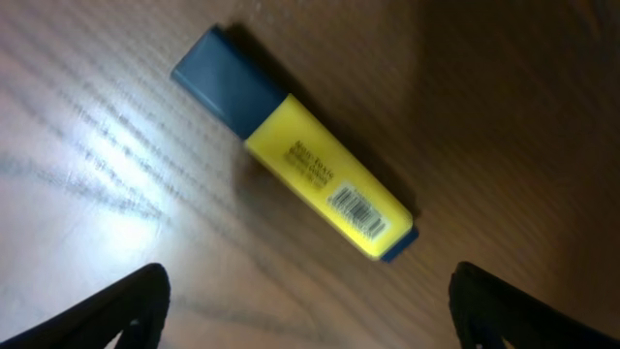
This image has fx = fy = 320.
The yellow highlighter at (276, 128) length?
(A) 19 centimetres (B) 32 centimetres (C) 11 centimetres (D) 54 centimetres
C
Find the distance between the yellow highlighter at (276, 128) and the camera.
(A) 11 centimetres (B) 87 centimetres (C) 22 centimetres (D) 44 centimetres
A
